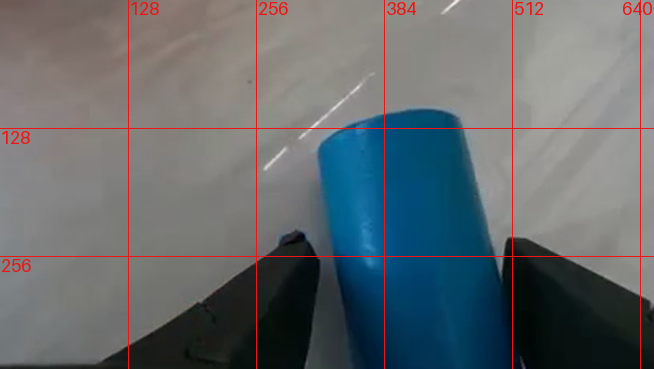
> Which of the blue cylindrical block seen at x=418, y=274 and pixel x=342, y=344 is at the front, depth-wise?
The closer one is the blue cylindrical block seen at x=418, y=274.
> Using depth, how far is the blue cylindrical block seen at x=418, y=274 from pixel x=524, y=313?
Just about 2.2cm.
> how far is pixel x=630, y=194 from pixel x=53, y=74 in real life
Just about 14.7cm.
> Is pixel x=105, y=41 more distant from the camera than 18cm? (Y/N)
N
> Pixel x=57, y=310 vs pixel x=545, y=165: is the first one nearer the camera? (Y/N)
Y
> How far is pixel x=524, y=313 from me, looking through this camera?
I'd say 9.3cm.
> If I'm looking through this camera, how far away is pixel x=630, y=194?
The depth is 13.7cm.
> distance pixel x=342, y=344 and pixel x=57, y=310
I'd say 5.8cm.
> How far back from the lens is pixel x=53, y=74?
I'd estimate 11.8cm.
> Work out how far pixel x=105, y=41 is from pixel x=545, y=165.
Around 11.3cm.
